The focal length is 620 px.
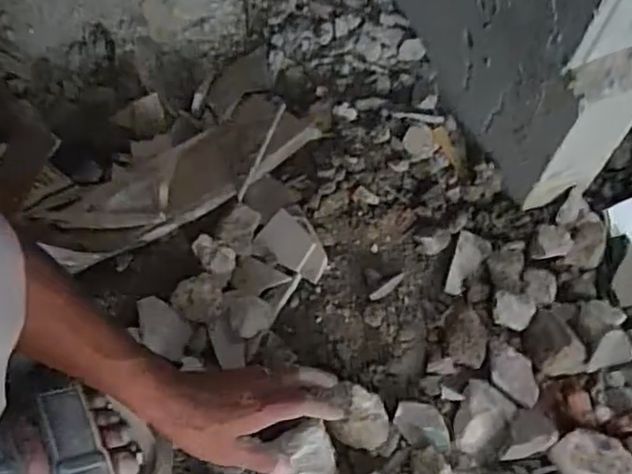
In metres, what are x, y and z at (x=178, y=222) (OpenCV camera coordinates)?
(-0.141, -0.013, 0.638)

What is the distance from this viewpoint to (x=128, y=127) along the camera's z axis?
78.6 centimetres

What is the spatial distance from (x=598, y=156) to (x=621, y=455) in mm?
270

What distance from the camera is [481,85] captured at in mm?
658

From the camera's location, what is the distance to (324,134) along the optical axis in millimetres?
707

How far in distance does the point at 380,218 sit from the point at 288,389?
0.761ft

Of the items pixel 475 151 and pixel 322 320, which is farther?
pixel 475 151

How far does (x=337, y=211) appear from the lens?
0.658m

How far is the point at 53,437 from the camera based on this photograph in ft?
1.556

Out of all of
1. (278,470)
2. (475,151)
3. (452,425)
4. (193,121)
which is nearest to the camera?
(278,470)

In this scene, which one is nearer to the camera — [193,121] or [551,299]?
[551,299]

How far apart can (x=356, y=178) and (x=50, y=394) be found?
37.1 cm

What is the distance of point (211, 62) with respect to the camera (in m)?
0.865

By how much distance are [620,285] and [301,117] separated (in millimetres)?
381

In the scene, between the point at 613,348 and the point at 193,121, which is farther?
the point at 193,121

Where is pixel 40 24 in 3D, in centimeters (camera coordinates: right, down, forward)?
(-35.3, -26.8, 82.3)

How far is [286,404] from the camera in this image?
48.9 centimetres

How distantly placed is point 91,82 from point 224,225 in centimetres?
36.9

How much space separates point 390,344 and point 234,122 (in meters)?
0.327

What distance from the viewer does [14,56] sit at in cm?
82.0

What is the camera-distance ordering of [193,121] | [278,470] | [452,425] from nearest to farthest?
[278,470] → [452,425] → [193,121]

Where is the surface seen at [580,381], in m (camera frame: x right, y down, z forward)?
(0.244, 0.134, 0.569)

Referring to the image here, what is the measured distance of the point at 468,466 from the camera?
0.550 m
